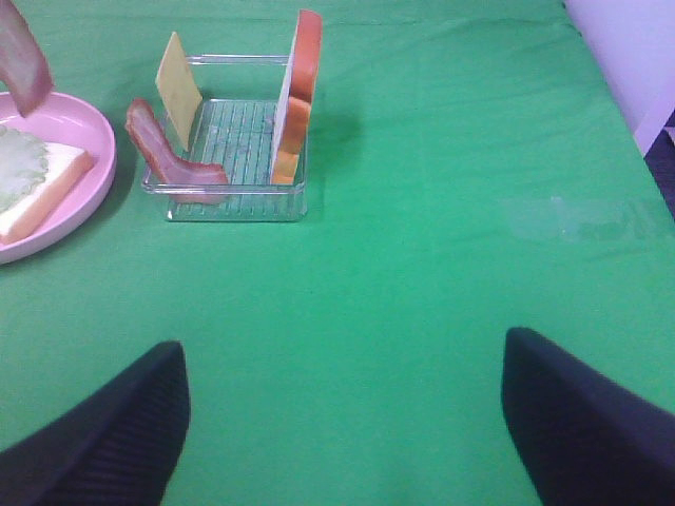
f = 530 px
Horizontal direction the bacon strip seen at 172,169 must be moved in the image to align with the gripper: right.
As viewed by the camera, the gripper fingers sit, relative to the cheese slice seen at 69,162, on the right.
